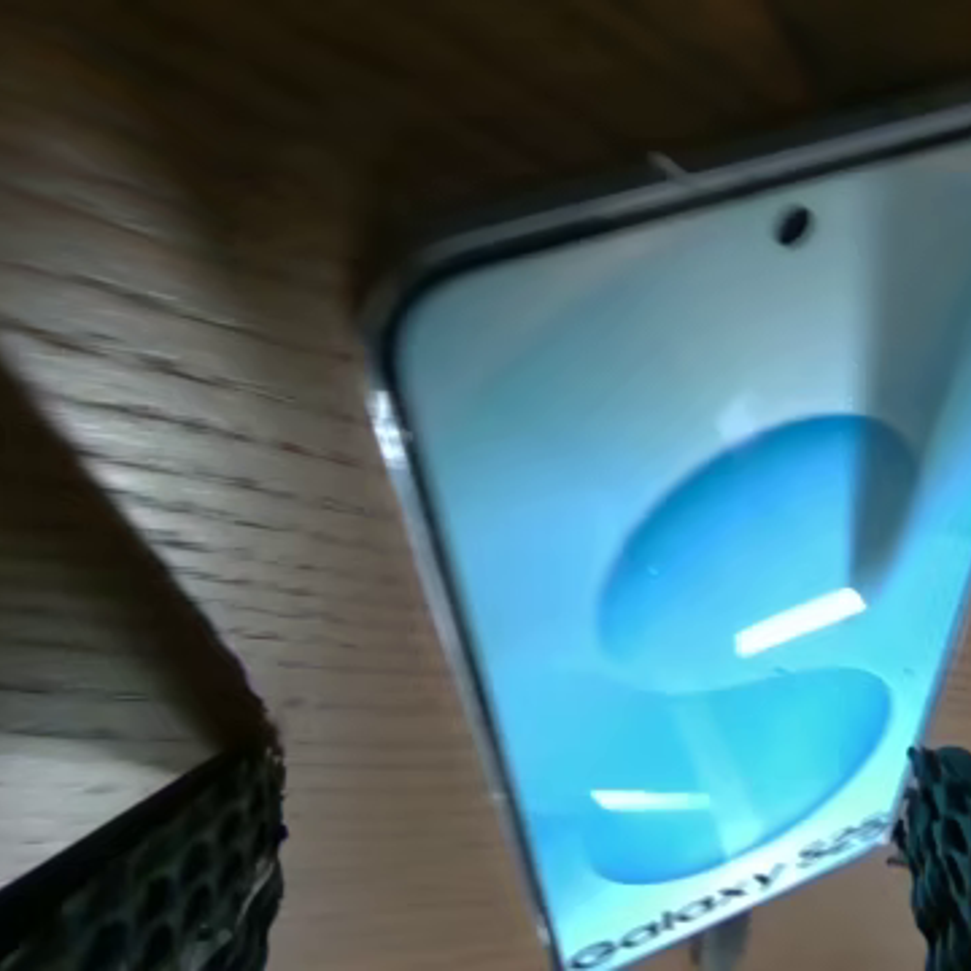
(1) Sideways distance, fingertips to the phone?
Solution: Right: 1.3 cm.
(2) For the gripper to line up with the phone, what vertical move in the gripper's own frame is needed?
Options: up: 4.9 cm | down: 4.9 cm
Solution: up: 4.9 cm
